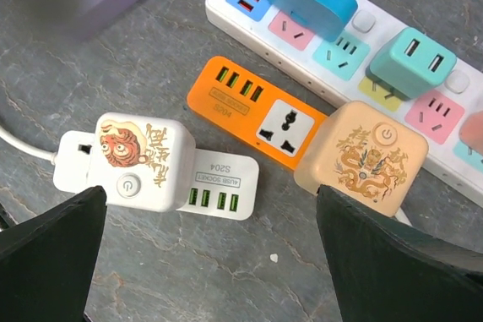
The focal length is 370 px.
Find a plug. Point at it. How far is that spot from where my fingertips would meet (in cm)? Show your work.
Where the fingertips would meet: pixel (210, 193), depth ≈ 14.9 cm
Plug: pixel (413, 63), depth ≈ 23.2 cm
Forward = object depth - fingertip depth = 23.2 - 14.9 = 8.3 cm
Right of the fingertips ≈ 12.9 cm
Down from the fingertips ≈ -7.4 cm
Total distance = √(forward² + right² + down²) = √(8.3² + 12.9² + (-7.4)²) = 17.0 cm
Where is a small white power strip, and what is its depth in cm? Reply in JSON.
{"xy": [139, 159], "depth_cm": 21.9}
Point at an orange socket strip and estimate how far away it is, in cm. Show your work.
Position in the image: (234, 99)
Edge pixels: (238, 137), (270, 83)
Size in the image = √((270 - 238)² + (137 - 83)²) = 63 px
True size ≈ 4.9 cm
Depth = focal length × true size / size in the image = 370 × 4.9 / 63 = 28.8 cm
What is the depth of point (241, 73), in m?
0.28
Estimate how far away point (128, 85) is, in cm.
32.1
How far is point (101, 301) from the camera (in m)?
0.30
